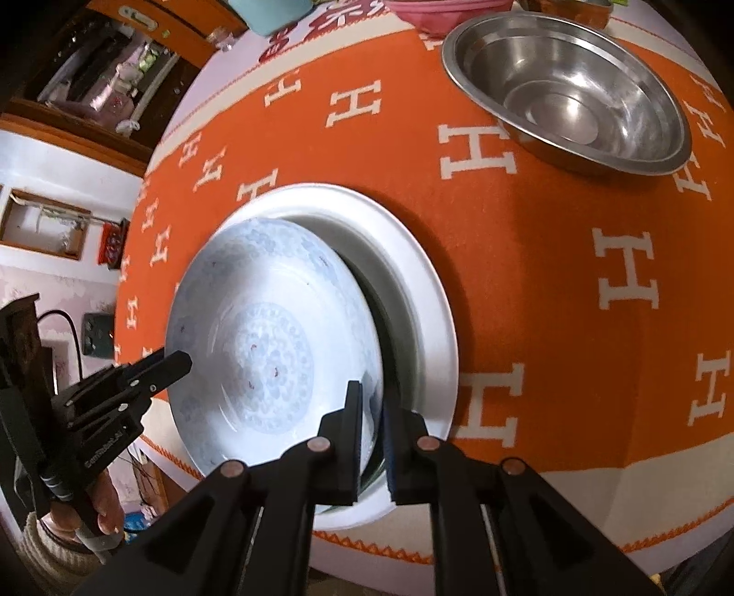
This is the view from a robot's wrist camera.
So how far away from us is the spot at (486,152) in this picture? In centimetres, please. Around 13.3 cm.
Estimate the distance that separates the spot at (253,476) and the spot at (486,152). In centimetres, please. Roughly 18.7 cm.
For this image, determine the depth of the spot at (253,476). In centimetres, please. I'd estimate 6.7 cm.
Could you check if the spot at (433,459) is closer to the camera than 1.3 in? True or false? false
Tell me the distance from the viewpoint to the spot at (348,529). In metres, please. I'd estimate 0.144 m.
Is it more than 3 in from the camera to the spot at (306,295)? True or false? true
